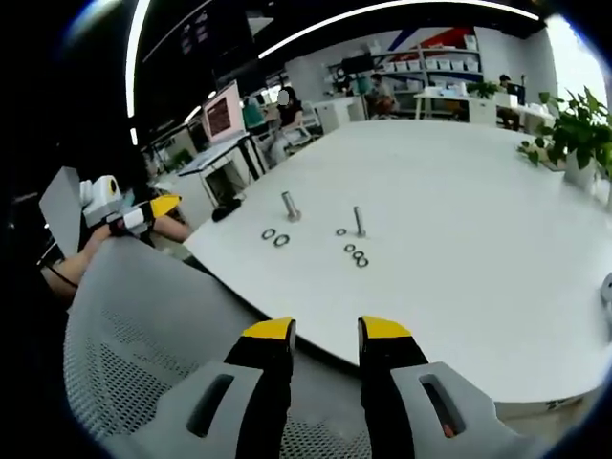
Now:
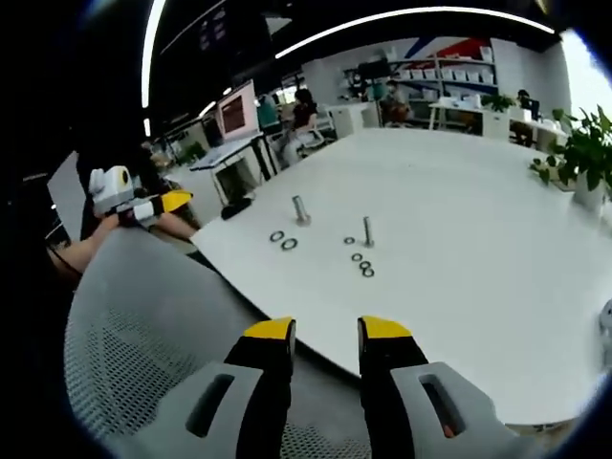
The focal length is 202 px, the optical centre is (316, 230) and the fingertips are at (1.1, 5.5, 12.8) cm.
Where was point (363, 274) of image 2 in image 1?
[357, 264]
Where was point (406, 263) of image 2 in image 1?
[400, 250]
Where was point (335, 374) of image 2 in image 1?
[336, 366]
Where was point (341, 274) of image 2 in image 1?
[335, 267]
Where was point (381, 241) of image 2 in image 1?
[372, 230]
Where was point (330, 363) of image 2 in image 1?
[330, 356]
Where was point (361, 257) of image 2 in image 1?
[354, 248]
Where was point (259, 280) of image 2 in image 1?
[254, 279]
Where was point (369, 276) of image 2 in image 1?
[363, 266]
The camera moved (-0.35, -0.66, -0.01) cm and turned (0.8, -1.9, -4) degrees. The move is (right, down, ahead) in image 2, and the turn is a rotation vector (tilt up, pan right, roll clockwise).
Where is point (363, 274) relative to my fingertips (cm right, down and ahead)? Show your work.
Match in image 1: (357, 264)
Lens distortion: small
Without the rotation = (357, 264) rotated by (-0.8, 1.9, 4) degrees = (362, 270)
Disparity in y = 270 − 274 = -4 px, too small to triangulate
Depth ≈ 31.0 cm
Right of the camera ≈ 7.5 cm
Down from the camera ≈ 7.0 cm
From the fingertips = (right, down, depth) − fingertips = (7.5, 7.0, 31.0) − (1.1, 5.5, 12.8) = (6.4, 1.5, 18.2) cm
If I closed now, would that point be between the fingertips? no
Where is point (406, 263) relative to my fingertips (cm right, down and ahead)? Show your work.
Match in image 1: (400, 250)
Lens distortion: small
Without the rotation = (400, 250) rotated by (-0.8, 1.9, 4) degrees = (406, 259)
Disparity in y = 259 − 263 = -4 px, too small to triangulate
Depth ≈ 30.1 cm
Right of the camera ≈ 14.6 cm
Down from the camera ≈ 5.4 cm
From the fingertips = (right, down, depth) − fingertips = (14.6, 5.4, 30.1) − (1.1, 5.5, 12.8) = (13.5, -0.1, 17.3) cm
If I closed now, would that point be between the fingertips? no
